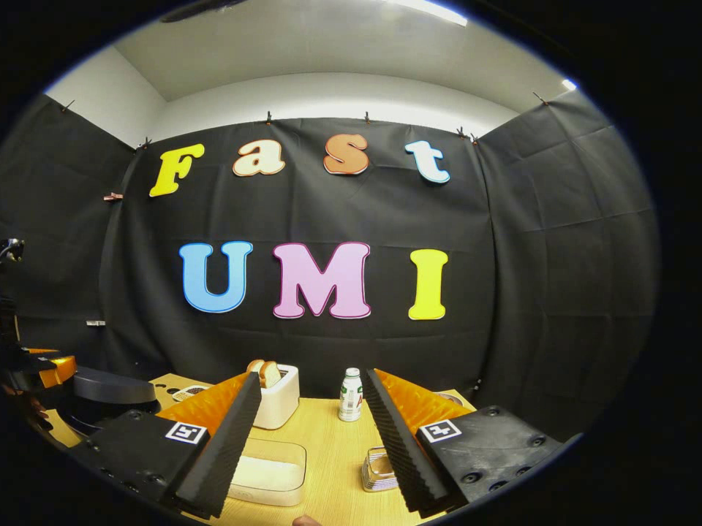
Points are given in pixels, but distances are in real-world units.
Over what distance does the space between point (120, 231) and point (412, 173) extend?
4.707ft

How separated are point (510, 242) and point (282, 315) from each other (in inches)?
44.28

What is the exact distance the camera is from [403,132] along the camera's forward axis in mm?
1155

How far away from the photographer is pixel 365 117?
1192mm

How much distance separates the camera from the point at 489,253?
3.375 feet

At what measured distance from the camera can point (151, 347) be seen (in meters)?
0.66

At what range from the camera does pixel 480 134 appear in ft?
4.66

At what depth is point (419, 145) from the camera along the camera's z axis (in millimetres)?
1168

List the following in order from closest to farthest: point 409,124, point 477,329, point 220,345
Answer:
1. point 220,345
2. point 477,329
3. point 409,124

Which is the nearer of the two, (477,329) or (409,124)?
(477,329)

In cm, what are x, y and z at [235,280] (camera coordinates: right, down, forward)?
(-43.8, 7.4, 80.9)

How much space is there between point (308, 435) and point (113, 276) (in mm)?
1048

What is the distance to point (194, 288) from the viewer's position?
758mm

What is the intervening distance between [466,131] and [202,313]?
215.4 cm

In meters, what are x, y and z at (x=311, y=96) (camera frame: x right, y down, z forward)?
(-0.193, -1.254, 1.159)

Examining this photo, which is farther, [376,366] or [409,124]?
[409,124]

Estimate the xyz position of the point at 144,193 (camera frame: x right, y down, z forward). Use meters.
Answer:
(-0.935, -0.390, 0.719)

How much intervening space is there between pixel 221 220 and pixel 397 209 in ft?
2.46

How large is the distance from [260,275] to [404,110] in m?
1.57

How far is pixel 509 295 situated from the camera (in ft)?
2.96

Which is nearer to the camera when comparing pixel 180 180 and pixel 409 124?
pixel 180 180

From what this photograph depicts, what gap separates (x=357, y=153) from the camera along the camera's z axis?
106.5 centimetres

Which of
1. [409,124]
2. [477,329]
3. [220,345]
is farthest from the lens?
[409,124]
